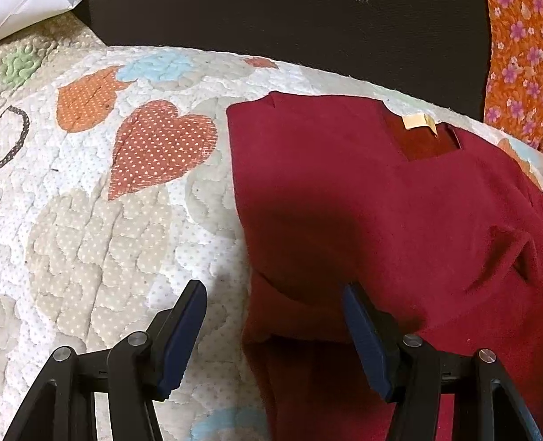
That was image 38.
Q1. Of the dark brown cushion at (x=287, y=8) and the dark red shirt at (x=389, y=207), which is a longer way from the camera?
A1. dark brown cushion

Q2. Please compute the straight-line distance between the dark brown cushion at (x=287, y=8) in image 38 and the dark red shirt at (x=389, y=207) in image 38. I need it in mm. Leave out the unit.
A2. 252

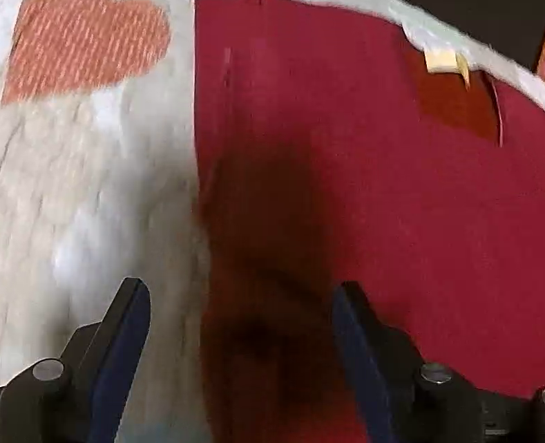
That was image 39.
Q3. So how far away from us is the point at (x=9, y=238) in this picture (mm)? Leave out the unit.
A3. 144

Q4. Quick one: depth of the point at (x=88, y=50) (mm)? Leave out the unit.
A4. 185

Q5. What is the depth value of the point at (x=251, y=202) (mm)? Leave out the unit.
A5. 168

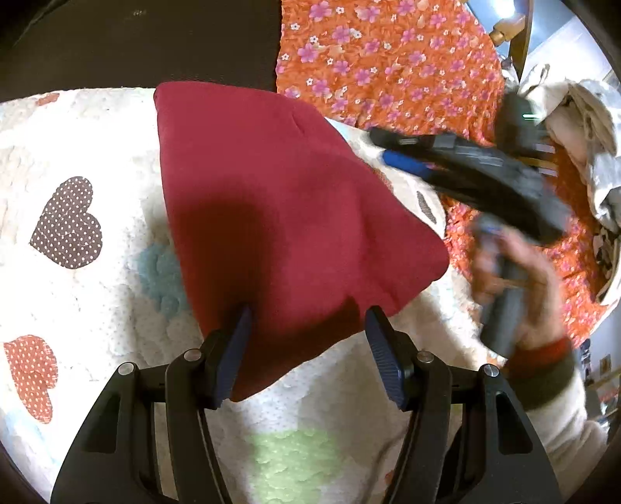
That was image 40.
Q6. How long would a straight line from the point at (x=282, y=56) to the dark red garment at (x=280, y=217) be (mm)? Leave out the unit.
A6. 295

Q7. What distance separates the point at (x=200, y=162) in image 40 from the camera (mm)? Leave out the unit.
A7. 130

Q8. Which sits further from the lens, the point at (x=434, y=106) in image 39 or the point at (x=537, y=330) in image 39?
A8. point at (x=434, y=106) in image 39

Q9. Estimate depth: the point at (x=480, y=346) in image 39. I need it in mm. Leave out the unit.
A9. 190

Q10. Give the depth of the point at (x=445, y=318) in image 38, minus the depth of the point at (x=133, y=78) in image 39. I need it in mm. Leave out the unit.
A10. -50

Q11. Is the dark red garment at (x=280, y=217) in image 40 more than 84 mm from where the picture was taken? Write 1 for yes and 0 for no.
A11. 1

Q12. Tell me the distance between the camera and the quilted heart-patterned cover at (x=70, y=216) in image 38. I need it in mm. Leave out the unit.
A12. 153

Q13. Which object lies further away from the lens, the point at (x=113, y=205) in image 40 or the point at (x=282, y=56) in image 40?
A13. point at (x=282, y=56) in image 40

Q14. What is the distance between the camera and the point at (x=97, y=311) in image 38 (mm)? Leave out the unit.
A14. 131

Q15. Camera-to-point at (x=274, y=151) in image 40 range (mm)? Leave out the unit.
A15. 140

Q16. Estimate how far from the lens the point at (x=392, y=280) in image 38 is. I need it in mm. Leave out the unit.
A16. 144

